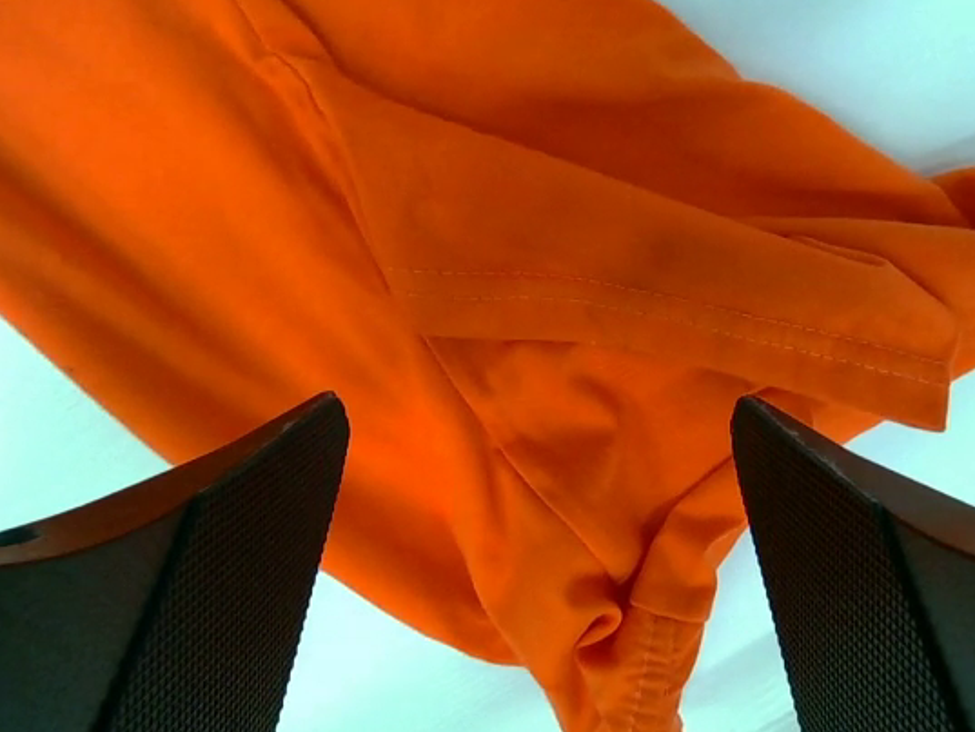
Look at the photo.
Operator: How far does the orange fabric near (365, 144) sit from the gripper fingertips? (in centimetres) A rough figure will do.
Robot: 7 cm.
